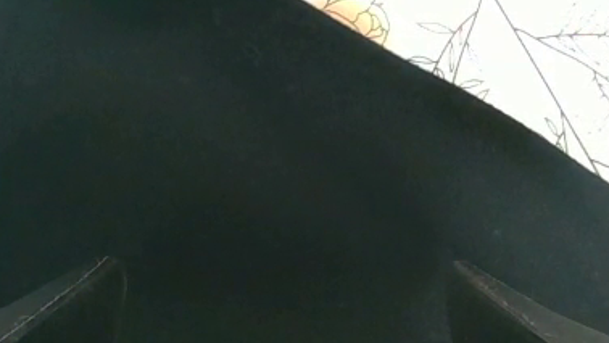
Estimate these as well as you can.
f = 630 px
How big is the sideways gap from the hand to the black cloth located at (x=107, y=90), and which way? 4.2 cm to the left
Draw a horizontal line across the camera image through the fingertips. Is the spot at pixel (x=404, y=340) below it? yes
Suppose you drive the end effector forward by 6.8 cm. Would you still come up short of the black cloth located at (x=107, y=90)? no
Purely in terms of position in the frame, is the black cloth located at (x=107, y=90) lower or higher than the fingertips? higher
